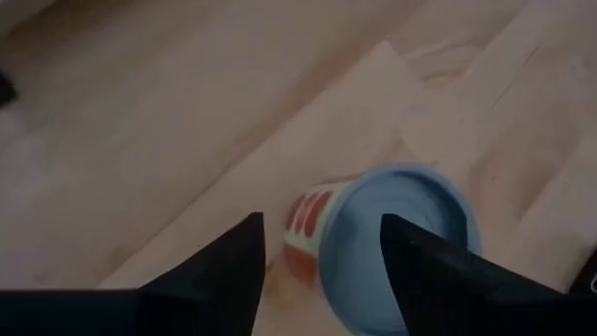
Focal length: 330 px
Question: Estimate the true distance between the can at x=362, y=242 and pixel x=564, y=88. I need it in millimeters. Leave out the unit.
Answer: 222

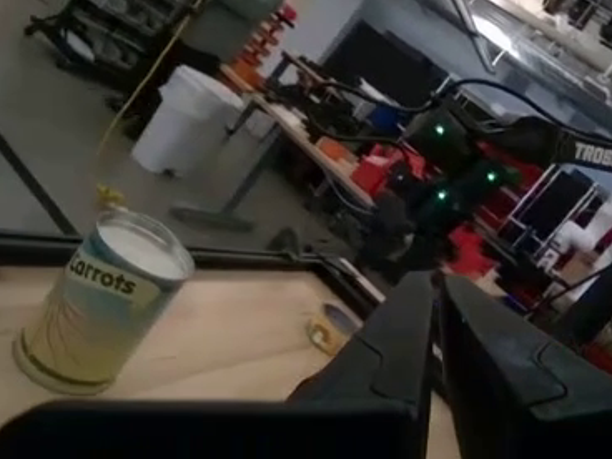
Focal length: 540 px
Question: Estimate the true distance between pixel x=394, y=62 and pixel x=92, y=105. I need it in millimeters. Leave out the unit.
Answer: 2669

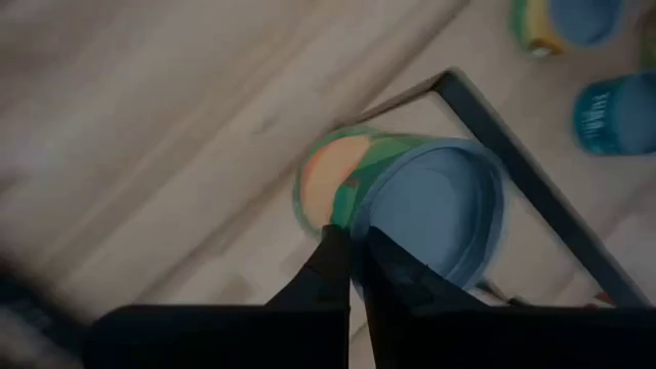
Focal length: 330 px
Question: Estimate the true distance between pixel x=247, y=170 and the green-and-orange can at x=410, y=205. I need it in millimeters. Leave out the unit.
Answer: 181

